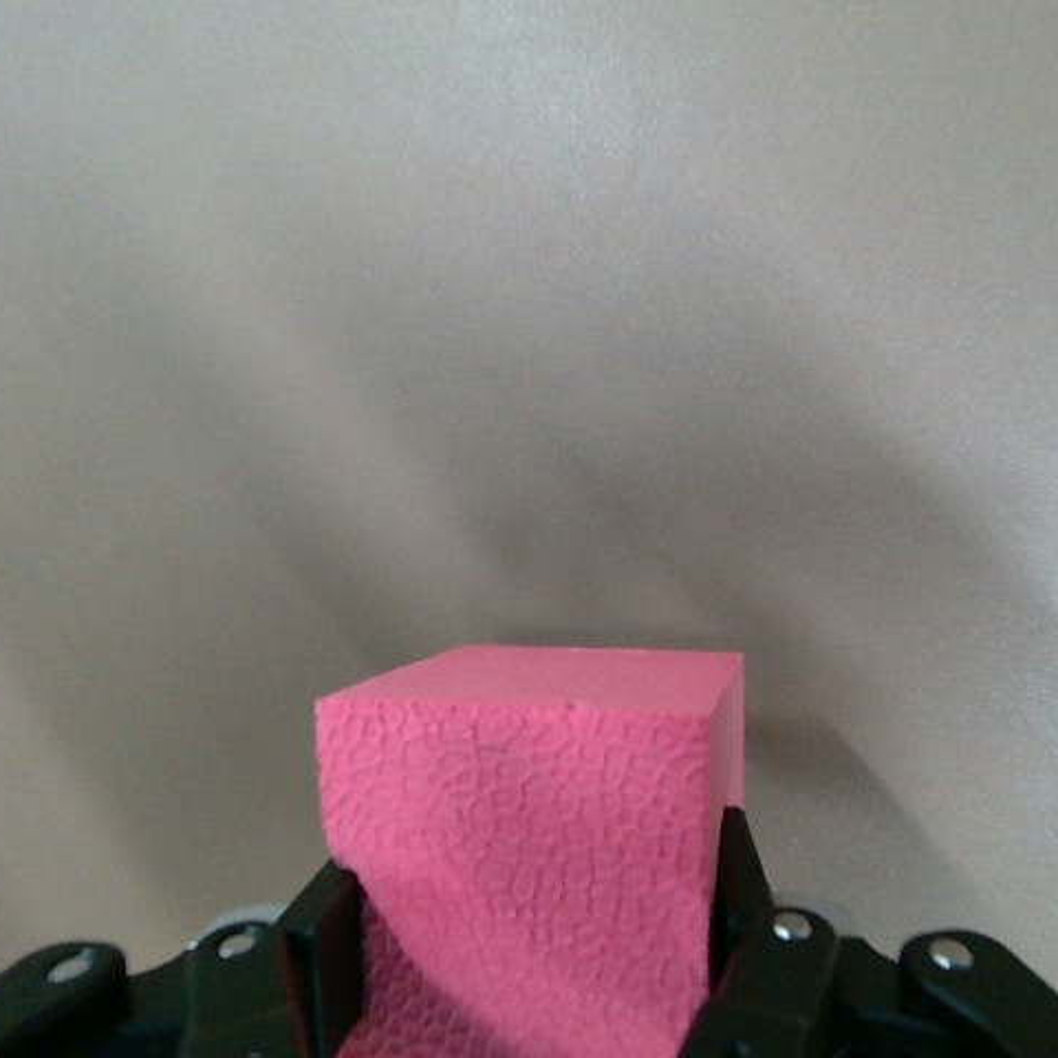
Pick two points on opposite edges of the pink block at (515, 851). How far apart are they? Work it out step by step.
Actual size ≈ 5.9 cm
Edges: (331, 851), (715, 851)
Apparent size = 715 - 331 = 384 px
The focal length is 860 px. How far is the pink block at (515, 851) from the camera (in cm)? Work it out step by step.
Distance from the camera = focal length * actual size / apparent size = 860 * 5.9 / 384 = 13.2 cm
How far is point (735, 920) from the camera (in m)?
0.119
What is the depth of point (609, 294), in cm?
21.5
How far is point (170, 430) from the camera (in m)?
0.265
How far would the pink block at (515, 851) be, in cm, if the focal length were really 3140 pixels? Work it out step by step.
Distance from the camera = focal length * actual size / apparent size = 3140 * 5.9 / 384 = 48.2 cm
